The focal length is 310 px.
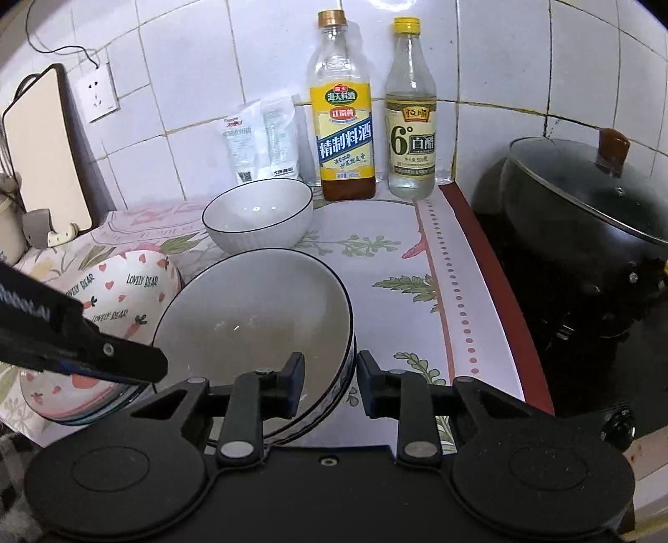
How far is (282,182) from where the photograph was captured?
1.138 feet

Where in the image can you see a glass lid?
(586, 179)

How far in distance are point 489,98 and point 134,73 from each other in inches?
21.63

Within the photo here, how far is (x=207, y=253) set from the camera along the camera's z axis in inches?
14.17

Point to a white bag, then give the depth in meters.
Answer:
[262, 138], 0.389 meters

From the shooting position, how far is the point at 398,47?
0.959 ft

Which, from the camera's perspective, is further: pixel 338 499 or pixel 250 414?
pixel 250 414

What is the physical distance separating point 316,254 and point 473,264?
16.7 cm

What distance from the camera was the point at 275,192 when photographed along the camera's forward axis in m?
0.35

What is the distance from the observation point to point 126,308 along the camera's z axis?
0.26 m

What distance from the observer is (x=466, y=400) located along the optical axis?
75 millimetres

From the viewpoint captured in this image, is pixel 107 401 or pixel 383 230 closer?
pixel 107 401

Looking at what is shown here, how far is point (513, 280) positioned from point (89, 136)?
2.379 ft

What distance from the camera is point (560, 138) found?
347 millimetres

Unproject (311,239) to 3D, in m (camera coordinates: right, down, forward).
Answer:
(-0.021, -0.058, 0.355)

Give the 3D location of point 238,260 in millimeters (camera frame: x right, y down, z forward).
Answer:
(-53, -17, 176)

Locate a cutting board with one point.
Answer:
(50, 150)

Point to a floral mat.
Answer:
(388, 259)

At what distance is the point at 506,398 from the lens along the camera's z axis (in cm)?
7.4

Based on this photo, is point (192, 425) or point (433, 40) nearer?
point (192, 425)

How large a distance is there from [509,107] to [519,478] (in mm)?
482
